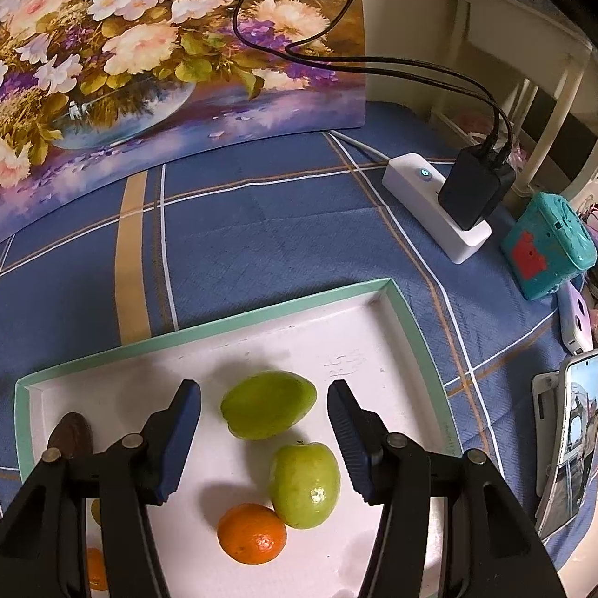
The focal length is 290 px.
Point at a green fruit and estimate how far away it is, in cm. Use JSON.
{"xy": [269, 404], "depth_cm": 14.4}
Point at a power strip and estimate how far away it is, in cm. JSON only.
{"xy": [436, 213], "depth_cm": 20.4}
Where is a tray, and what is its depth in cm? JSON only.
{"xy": [403, 310], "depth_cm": 16.7}
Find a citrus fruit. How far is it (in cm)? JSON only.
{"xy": [251, 532], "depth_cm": 11.6}
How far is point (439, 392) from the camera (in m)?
0.14
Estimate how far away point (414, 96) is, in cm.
32.4
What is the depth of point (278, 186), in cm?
25.0
